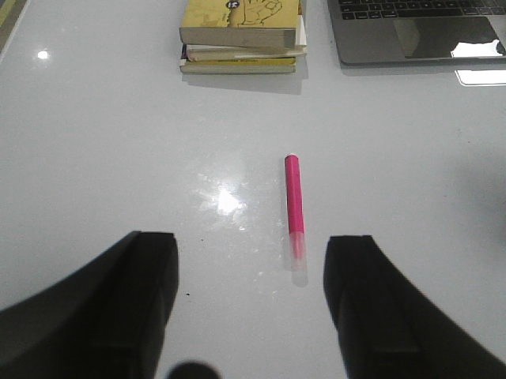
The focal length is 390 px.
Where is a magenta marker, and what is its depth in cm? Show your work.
Position in the image: (292, 173)
Edges: (290, 154), (299, 270)
Span in pixels = sqrt((299 - 290)^2 + (270 - 154)^2) = 116 px
True span ≈ 12.5 cm
Distance from the camera = focal length * true span / span in pixels = 390 * 12.5 / 116 = 42.0 cm
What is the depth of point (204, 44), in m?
0.498
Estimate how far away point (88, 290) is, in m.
0.080
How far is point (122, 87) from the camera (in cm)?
51.3
